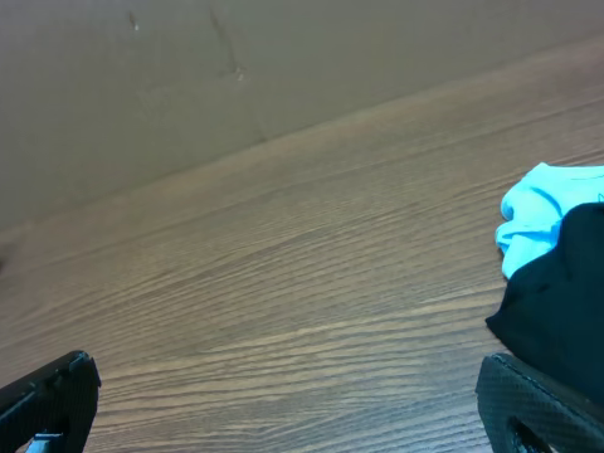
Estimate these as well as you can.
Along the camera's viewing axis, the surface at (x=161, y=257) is 47 cm out.
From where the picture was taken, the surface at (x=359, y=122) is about 57 cm away.
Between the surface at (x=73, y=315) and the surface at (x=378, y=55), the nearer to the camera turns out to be the surface at (x=73, y=315).
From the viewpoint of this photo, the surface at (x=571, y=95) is 45 cm away.
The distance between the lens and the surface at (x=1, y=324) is 47 cm.
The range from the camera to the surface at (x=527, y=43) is 56 cm.
